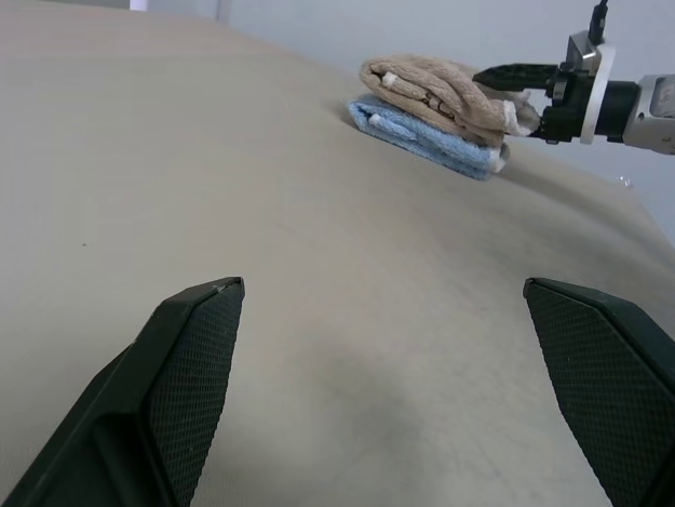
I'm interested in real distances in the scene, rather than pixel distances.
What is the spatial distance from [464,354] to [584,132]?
28.3cm

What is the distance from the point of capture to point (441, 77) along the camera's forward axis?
41.4 cm

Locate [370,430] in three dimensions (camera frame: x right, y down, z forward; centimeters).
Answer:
(1.1, 5.9, 14.2)

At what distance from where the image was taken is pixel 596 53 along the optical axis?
0.35 m

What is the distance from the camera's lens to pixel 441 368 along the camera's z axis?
179mm

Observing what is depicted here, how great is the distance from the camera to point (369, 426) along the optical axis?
14.3 centimetres

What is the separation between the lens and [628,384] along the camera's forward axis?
0.216 ft

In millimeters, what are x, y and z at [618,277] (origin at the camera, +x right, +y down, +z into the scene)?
(220, 19, 329)

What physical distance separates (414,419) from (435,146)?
13.39 inches

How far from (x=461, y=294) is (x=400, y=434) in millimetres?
108

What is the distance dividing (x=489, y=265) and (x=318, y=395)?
170mm

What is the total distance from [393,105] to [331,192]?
19.0 centimetres

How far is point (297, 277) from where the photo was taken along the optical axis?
20.5 cm

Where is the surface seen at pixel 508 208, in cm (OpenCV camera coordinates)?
(15.6, -4.1, 38.8)

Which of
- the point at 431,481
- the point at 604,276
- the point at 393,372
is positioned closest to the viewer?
the point at 431,481

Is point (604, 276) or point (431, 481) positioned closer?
point (431, 481)

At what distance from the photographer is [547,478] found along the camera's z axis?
0.14 meters

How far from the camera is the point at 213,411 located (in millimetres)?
83

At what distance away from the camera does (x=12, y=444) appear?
11.1 cm

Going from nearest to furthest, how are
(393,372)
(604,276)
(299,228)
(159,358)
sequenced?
1. (159,358)
2. (393,372)
3. (299,228)
4. (604,276)

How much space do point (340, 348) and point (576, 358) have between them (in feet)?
0.33

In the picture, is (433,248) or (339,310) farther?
(433,248)

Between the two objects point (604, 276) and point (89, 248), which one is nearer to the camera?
point (89, 248)
